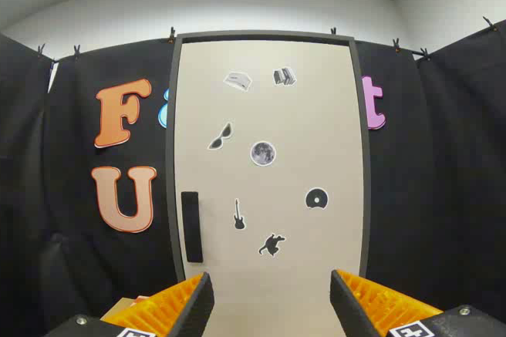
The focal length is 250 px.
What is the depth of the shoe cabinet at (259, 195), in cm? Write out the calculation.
Actual span ≈ 35.4 cm
Edges: (168, 199), (369, 192)
Span in pixels = √((369 - 168)² + (199 - 192)²) = 201 px
Depth = focal length × actual span / span in pixels = 250 × 35.4 / 201 = 44.0 cm
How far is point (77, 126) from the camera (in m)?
0.871
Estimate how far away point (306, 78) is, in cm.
42.7
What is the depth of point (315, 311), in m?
0.429
